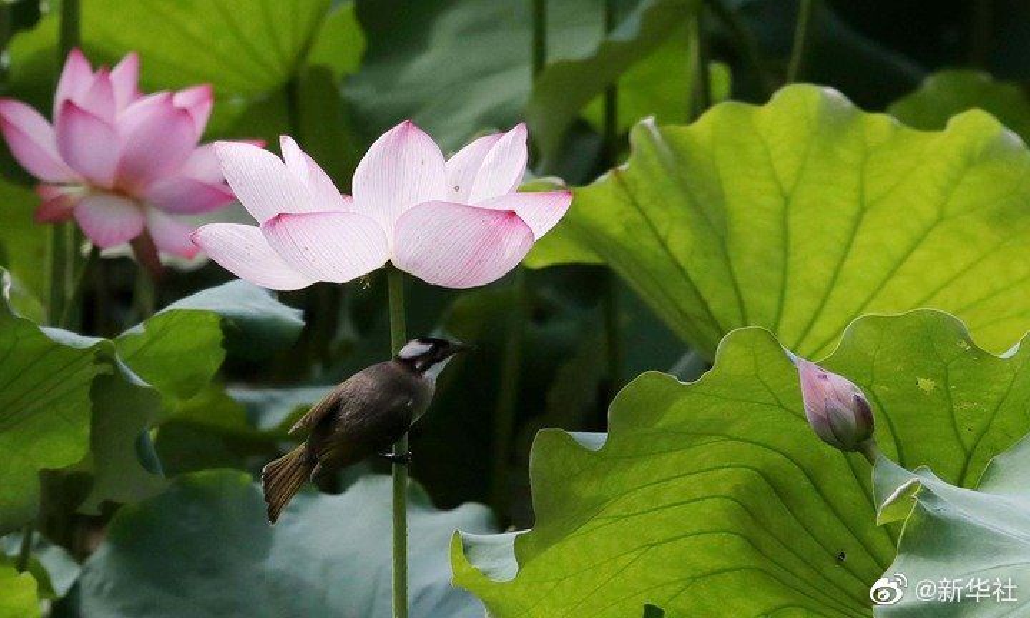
What does the bulbul @ (359, 418) measure across? -> 0.07m.
Which is larger when measured along its greatest length, the pink lotus flower @ (382, 213) or the bulbul @ (359, 418)? -> The pink lotus flower.
